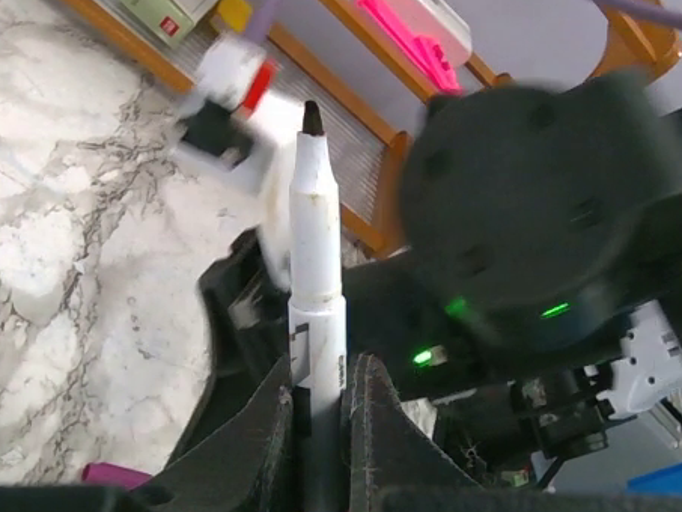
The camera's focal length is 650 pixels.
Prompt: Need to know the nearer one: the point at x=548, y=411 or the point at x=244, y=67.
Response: The point at x=244, y=67

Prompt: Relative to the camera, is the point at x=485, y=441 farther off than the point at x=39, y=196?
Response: Yep

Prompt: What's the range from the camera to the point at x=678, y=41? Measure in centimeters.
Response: 44.2 cm

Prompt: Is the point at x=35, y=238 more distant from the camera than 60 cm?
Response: Nope

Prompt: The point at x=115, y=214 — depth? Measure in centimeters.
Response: 44.0 cm

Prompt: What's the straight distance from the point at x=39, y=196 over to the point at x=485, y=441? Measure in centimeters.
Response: 40.6 cm

